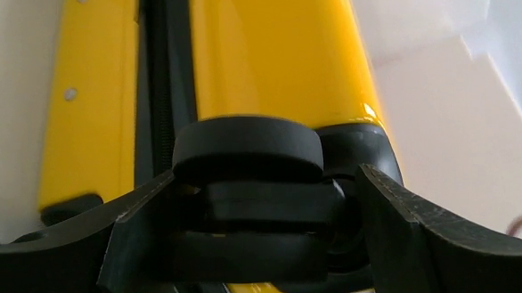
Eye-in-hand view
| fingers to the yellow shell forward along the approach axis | 11.3 cm |
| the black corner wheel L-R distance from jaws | left by 0.7 cm |
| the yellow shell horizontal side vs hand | left |
